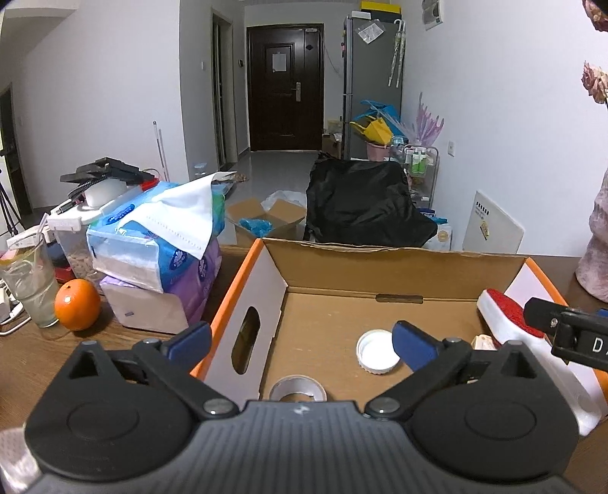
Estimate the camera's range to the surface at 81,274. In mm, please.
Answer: 296 millimeters
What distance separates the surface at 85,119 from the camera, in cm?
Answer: 199.7 centimeters
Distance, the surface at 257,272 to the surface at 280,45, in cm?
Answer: 447.4 centimeters
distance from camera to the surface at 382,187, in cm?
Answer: 129.1 centimeters
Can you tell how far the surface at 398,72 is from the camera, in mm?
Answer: 2193 millimeters
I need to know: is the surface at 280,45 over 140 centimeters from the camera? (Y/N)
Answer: Y
